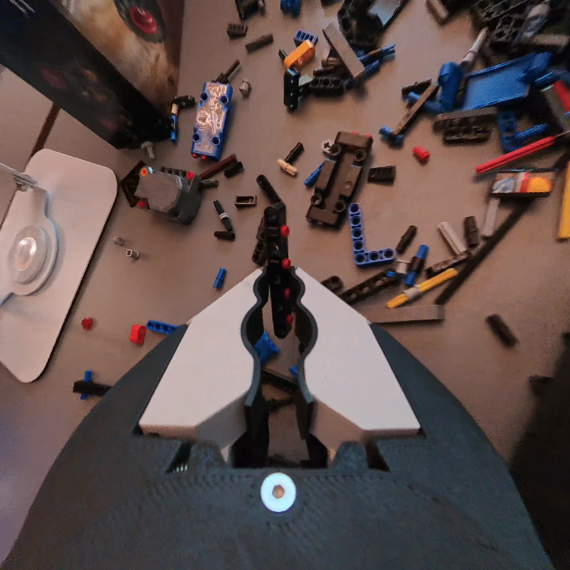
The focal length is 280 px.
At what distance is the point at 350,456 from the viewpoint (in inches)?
2.20

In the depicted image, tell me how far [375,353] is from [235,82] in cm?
25.6

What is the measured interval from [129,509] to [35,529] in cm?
1.7

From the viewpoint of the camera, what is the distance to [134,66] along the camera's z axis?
22.2 cm

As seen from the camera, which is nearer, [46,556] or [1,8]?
[46,556]

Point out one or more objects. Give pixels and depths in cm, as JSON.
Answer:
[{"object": "blue L-shaped beam", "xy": [361, 240], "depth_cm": 16.9}, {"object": "blue patterned panel", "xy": [210, 122], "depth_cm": 22.7}, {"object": "dark toy box", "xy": [57, 50], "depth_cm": 19.2}, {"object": "grey motor block", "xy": [168, 192], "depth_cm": 21.2}, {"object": "brown table", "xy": [164, 290], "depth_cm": 22.7}]

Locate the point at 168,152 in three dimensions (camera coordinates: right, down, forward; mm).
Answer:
(-104, -118, 255)

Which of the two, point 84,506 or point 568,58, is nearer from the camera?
point 84,506

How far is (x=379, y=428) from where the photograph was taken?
0.203ft

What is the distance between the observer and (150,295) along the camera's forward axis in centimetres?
23.1

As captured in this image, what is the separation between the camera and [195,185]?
0.725ft

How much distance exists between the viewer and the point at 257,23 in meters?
0.244

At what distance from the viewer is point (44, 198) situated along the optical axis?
11.75 inches

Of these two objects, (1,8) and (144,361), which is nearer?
(144,361)

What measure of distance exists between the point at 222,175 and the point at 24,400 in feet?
0.959

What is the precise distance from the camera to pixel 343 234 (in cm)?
18.2

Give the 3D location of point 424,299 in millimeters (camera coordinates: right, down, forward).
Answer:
(79, 9, 158)

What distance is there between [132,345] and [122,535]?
0.213m
